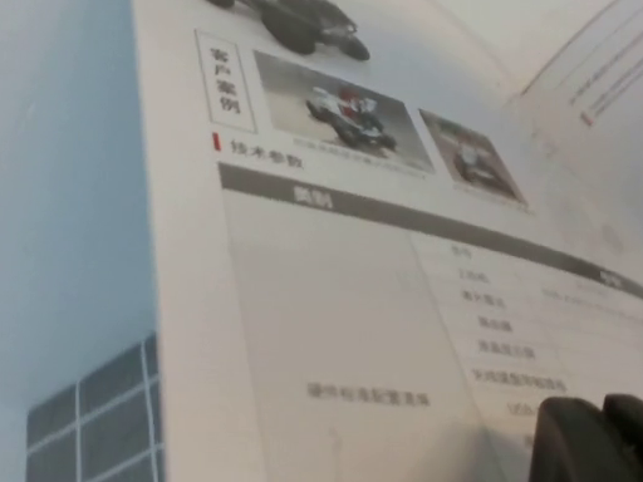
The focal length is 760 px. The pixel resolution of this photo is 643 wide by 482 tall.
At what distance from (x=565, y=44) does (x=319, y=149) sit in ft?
0.73

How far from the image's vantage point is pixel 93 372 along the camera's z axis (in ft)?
1.41

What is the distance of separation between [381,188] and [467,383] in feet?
0.16

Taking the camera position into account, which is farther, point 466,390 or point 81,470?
point 81,470

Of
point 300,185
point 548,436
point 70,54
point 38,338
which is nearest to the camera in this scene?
point 548,436

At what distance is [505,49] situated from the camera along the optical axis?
0.33 meters

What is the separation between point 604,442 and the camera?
0.09m

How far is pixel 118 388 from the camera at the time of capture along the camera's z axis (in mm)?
413

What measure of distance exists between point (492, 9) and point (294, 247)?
22.2cm

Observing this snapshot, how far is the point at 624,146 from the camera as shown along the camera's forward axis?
12.71 inches

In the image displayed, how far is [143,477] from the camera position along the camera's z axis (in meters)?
0.37

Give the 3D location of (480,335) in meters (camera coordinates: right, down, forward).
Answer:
(0.030, 0.018, 0.146)

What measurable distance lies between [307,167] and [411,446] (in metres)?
0.06

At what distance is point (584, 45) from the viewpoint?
0.34m

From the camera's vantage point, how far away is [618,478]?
86 mm

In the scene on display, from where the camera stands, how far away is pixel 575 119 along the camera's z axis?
343 millimetres

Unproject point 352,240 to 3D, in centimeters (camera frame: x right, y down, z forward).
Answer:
(0.6, 0.0, 14.1)

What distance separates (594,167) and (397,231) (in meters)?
0.20

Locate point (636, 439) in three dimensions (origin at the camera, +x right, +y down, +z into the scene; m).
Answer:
(0.039, 0.025, 0.096)

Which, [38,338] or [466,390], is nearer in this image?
[466,390]

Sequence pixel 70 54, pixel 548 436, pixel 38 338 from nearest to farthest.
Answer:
pixel 548 436 → pixel 70 54 → pixel 38 338

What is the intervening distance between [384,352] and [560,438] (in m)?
0.03

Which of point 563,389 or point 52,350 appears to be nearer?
point 563,389
